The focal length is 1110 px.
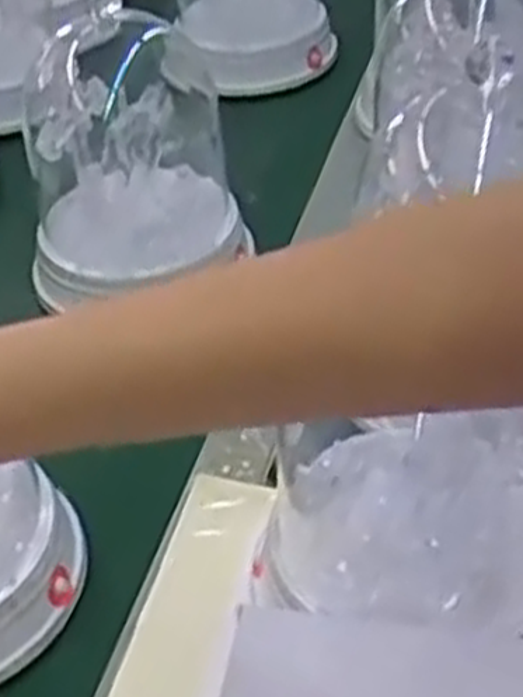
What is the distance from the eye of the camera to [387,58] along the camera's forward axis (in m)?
0.752

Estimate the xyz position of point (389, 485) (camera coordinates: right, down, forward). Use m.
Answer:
(0.059, 0.064, 0.521)

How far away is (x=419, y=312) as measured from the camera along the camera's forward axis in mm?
296

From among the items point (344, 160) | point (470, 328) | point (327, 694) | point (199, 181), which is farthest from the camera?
point (344, 160)

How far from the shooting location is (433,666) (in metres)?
0.409

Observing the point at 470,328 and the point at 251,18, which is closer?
the point at 470,328

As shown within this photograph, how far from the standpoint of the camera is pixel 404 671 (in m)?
0.409

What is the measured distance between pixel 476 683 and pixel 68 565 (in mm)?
228

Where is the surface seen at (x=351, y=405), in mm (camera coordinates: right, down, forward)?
(26, 17, 327)

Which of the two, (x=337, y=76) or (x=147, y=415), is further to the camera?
(x=337, y=76)

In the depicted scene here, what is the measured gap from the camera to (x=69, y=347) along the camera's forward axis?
310mm

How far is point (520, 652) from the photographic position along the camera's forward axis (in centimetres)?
41.5

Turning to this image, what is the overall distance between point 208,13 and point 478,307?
29.58 inches

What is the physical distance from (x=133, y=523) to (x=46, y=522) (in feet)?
0.162

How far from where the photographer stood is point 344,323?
0.298m

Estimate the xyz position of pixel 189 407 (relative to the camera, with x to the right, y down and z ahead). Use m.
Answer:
(-0.021, 0.017, 0.318)

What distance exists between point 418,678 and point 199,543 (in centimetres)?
18.6

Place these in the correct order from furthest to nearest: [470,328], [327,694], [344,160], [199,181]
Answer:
[344,160]
[199,181]
[327,694]
[470,328]

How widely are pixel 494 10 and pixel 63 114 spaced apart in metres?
0.328

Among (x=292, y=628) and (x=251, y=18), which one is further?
(x=251, y=18)

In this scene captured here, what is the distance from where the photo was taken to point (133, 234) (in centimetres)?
71.5

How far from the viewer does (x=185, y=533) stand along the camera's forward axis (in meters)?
0.567

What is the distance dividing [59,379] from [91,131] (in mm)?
433
